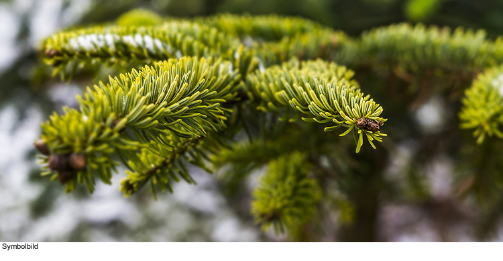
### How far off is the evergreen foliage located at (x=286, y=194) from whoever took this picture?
In this image, the depth of the evergreen foliage located at (x=286, y=194) is roughly 30.7 centimeters.

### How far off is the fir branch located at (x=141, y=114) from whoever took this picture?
In this image, the depth of the fir branch located at (x=141, y=114) is roughly 19.6 centimeters.

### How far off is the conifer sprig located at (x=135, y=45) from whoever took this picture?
In this image, the depth of the conifer sprig located at (x=135, y=45) is roughly 29.5 centimeters.

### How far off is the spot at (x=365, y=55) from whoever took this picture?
In this image, the depth of the spot at (x=365, y=55) is roughly 40.1 centimeters.

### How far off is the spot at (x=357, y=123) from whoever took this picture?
In this image, the depth of the spot at (x=357, y=123) is roughly 20.4 centimeters.

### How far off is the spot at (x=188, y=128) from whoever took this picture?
In this image, the depth of the spot at (x=188, y=128) is roughly 22.0 centimeters.

